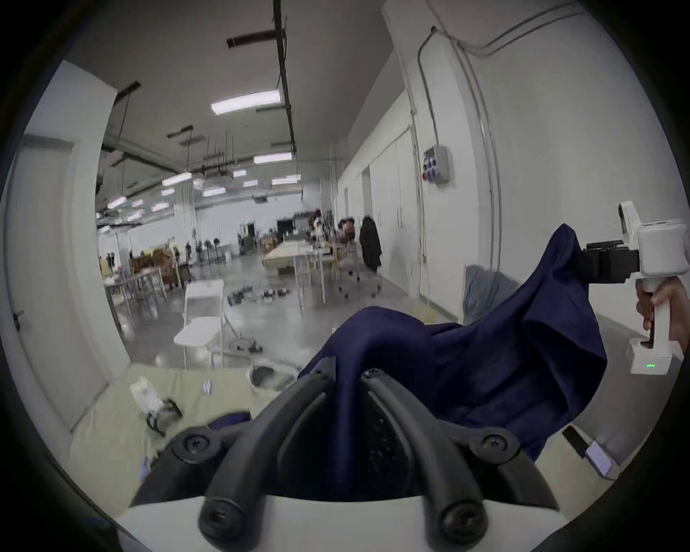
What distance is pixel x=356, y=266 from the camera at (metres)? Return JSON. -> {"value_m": 3.030}
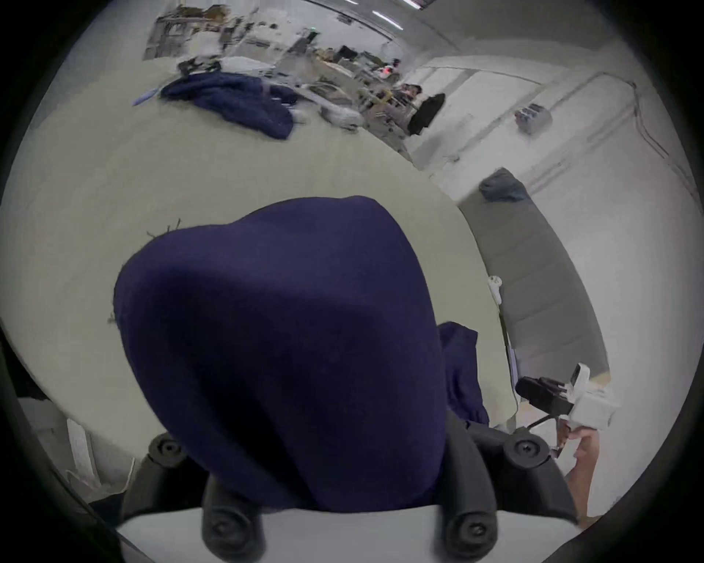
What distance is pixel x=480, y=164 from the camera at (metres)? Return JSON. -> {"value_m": 1.784}
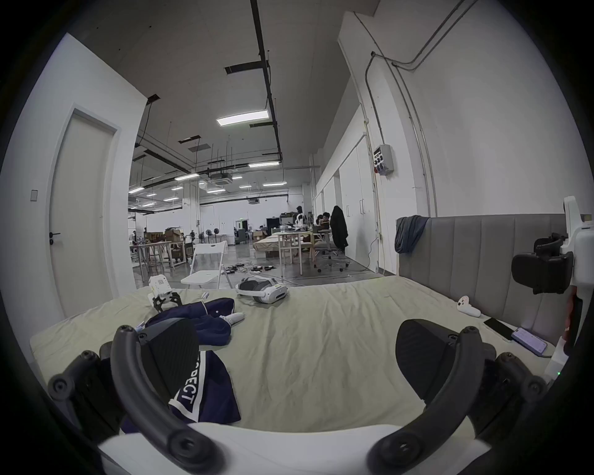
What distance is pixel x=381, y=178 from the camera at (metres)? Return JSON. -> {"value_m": 2.309}
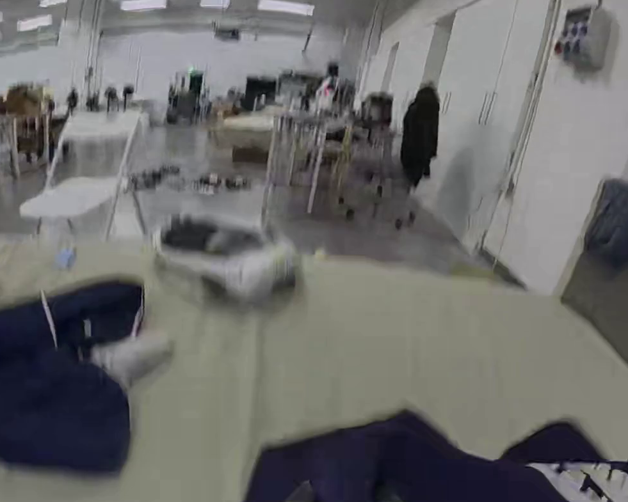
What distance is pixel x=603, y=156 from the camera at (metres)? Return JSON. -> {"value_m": 1.434}
